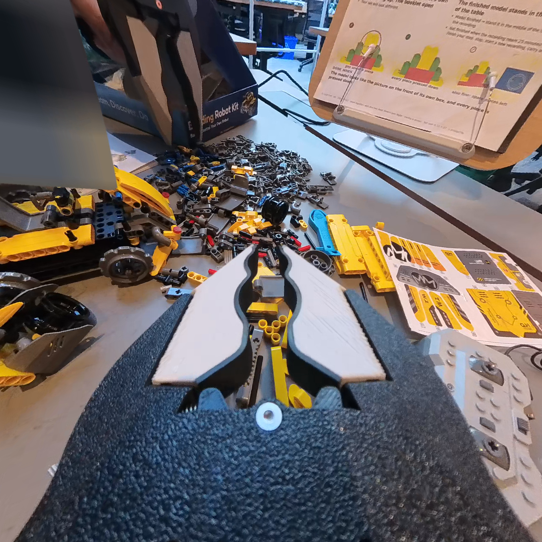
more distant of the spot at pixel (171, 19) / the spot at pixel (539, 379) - The spot at pixel (171, 19).
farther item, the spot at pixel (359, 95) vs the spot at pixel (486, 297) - The spot at pixel (359, 95).
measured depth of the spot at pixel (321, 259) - 0.247 m.
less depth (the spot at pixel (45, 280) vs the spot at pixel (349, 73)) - The spot at pixel (45, 280).
